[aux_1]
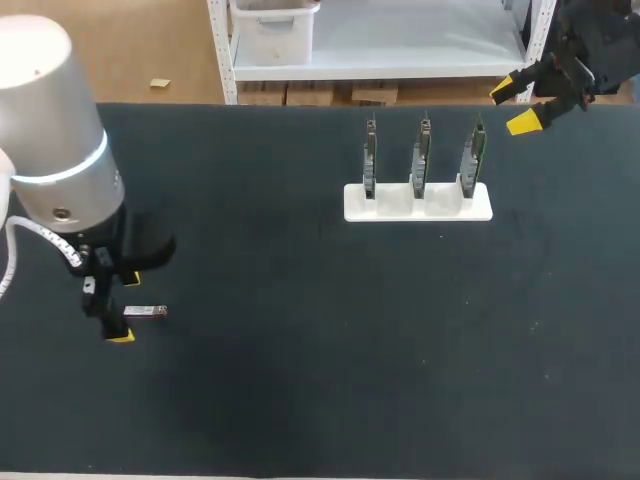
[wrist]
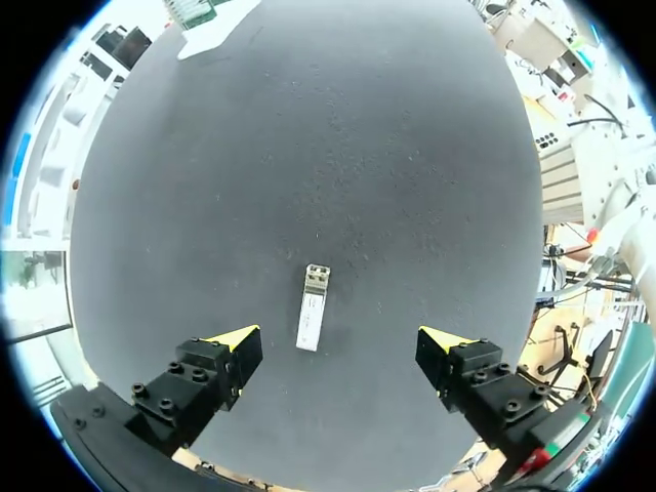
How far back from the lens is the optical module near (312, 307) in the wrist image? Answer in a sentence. The optical module near (312, 307) in the wrist image lies at roughly 12.8 cm from the camera.
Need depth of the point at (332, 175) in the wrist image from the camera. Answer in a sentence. The distance from the camera to the point at (332, 175) in the wrist image comes out to 13.3 cm.
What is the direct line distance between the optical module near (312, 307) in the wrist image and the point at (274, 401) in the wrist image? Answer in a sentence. The 3D distance between the optical module near (312, 307) in the wrist image and the point at (274, 401) in the wrist image comes to 8.2 cm.
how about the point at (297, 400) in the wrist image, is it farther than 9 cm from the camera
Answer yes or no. yes
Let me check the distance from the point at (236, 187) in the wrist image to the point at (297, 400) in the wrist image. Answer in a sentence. The distance of the point at (236, 187) in the wrist image from the point at (297, 400) in the wrist image is about 15.7 cm.
